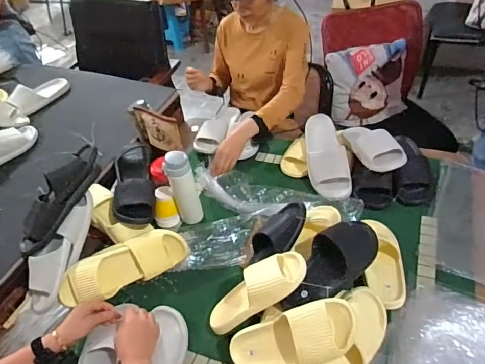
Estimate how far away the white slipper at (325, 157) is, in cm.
111.9
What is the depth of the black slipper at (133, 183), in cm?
107.1
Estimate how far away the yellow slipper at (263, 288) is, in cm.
80.7
